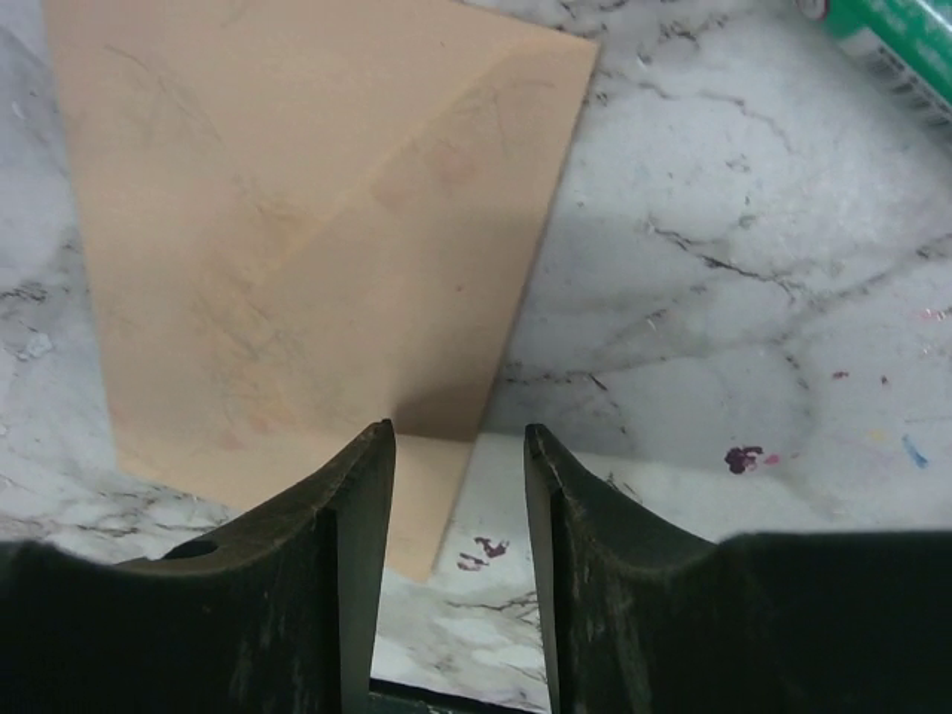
How far does the arm still need to advance before the fingertips are even with the kraft-brown paper envelope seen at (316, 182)? Answer in a sentence. The forward offset of the kraft-brown paper envelope from the gripper's fingertips along the approach axis is 3.1cm.
From fingertips to the green-and-white glue stick, what's the distance? Answer in a sentence. Measured at the fingertips, my distance to the green-and-white glue stick is 11.4cm.
To grab the kraft-brown paper envelope, do I steer left or right? Answer in a sentence. With the gripper as reference, the kraft-brown paper envelope sits to the left.
